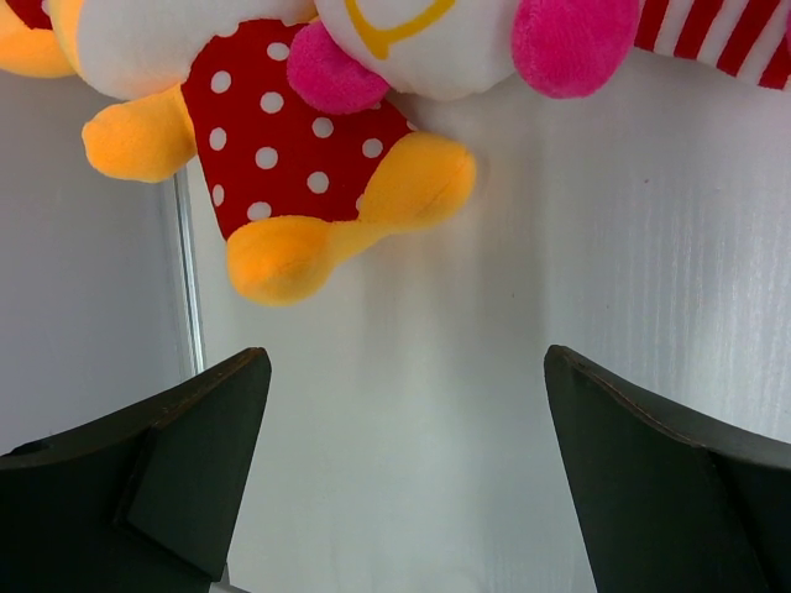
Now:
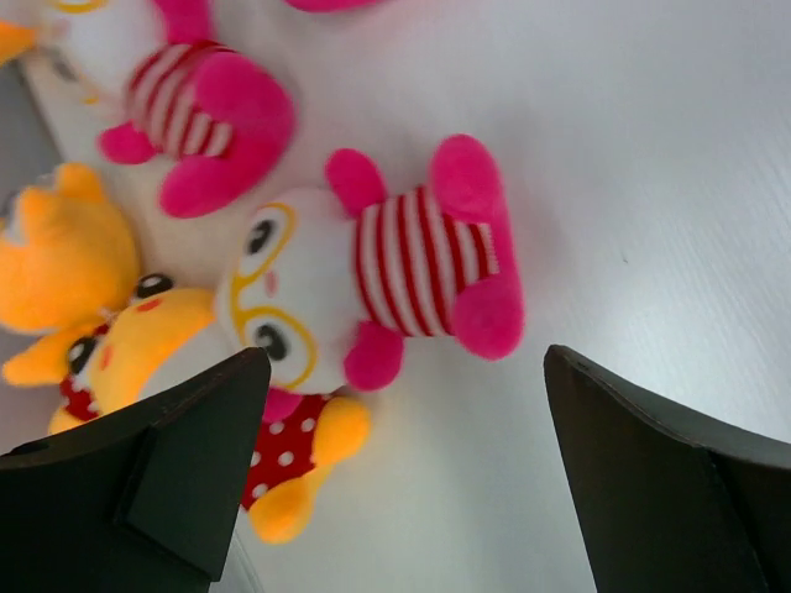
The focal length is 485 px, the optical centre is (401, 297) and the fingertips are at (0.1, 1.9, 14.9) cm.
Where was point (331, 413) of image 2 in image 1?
[416, 146]
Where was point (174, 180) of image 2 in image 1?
out of view
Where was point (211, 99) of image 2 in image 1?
out of view
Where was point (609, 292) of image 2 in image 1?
out of view
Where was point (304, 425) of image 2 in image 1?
[366, 146]
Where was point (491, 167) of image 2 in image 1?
out of view
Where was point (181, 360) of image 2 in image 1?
out of view
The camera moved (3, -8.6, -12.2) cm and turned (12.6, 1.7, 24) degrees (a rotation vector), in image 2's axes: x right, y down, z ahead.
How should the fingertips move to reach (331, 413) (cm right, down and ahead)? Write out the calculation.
In image 1: (416, 146)
Lens distortion: small
Corrected for the turn = (416, 146) rotated by (-12.6, -1.7, -24) degrees = (363, 264)
Parallax in y = 264 - 413 = -149 px
Pixels from centre = 264 - 297 = -33 px
Depth = (focal length · move down - pixels from centre · move ahead) / parallax = (485 · (-8.6) - (-33) · (-12.2)) / (-149) = (-4171 - 402.6) / (-149) = -4573.6 / (-149) = 30.7 cm
Right of the camera = (x - centre x) · depth / focal length = (331 - 401) · 30.7 / 485 = -4.4 cm
Down from the camera = (y - centre y) · depth / focal length = (413 - 297) · 30.7 / 485 = 7.3 cm
Offset = (right, down, depth) - fingertips = (-4.4, 7.3, 30.7) - (0.1, 1.9, 14.9) = (-4.5, 5.4, 15.8) cm
Between the fingers? no
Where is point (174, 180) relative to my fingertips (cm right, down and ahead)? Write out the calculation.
In image 1: out of view, so can't triangulate
Estimated depth ≈ 29.1 cm
Right of the camera ≈ -13.8 cm
Down from the camera ≈ -7.1 cm
Offset = (right, down, depth) - fingertips = (-13.8, -7.1, 29.1) - (0.1, 1.9, 14.9) = (-13.9, -9.0, 14.2) cm
Between the fingers? no
